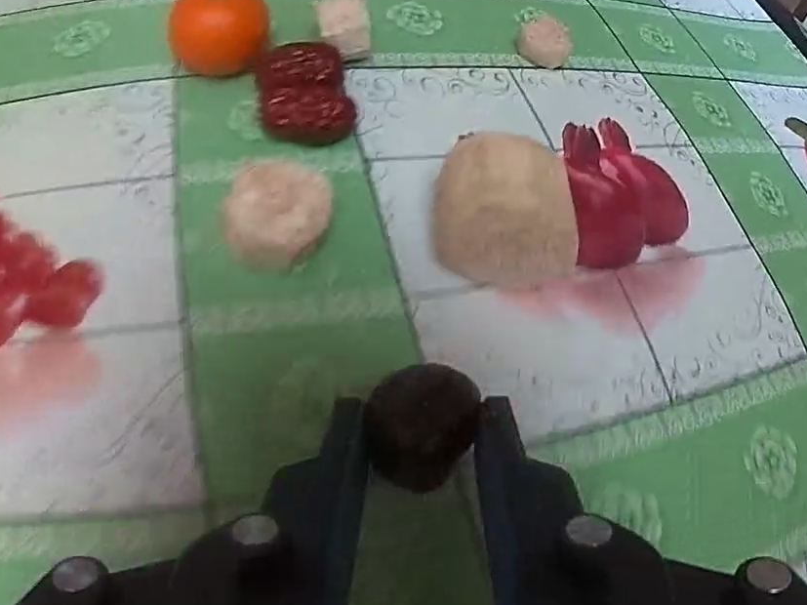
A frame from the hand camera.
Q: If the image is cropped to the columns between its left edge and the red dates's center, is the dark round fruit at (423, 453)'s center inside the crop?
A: no
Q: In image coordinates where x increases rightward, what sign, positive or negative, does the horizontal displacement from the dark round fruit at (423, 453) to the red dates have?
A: negative
